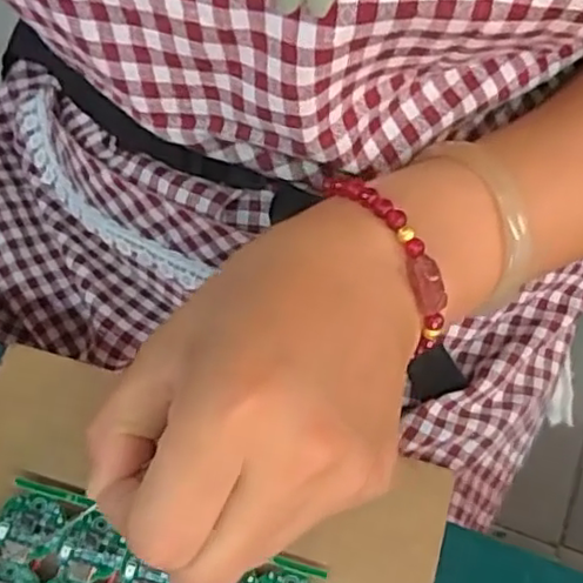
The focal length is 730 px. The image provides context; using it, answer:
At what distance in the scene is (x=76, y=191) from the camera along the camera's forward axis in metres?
0.363

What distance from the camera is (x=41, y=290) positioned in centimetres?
40.3

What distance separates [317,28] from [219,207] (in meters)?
0.132

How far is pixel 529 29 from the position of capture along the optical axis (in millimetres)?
214

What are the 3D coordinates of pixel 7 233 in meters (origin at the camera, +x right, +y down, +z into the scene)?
(-0.158, -0.030, 0.410)

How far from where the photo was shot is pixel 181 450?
17.4 centimetres

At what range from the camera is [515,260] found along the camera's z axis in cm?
24.5

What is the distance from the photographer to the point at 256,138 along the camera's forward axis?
25.0 centimetres

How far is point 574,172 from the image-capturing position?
260 millimetres

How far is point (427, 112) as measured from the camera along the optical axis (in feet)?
0.889

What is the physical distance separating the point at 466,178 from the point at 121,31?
0.116m

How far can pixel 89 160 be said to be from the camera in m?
0.343

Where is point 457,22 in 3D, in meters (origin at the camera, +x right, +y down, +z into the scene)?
(0.044, -0.070, 0.206)

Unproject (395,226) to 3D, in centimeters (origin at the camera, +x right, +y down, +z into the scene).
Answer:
(3.1, -1.8, 22.5)

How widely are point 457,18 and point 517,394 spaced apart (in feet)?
0.755
